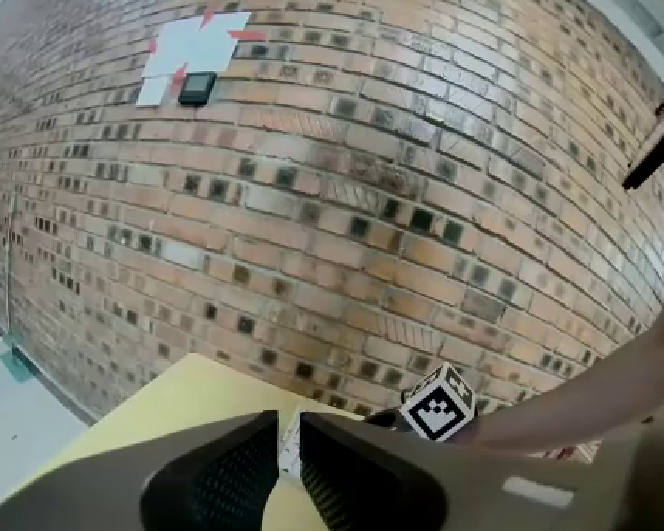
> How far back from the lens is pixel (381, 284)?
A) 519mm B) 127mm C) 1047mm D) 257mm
A)
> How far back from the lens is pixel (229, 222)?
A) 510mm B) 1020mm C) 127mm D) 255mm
A)
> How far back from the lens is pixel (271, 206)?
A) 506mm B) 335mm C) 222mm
A)
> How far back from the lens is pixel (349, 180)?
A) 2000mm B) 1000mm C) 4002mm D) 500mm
D)
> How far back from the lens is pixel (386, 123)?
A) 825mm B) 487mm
B)
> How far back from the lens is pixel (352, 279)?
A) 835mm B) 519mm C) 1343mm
B)
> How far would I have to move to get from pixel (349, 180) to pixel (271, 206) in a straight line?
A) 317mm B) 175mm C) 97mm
B)
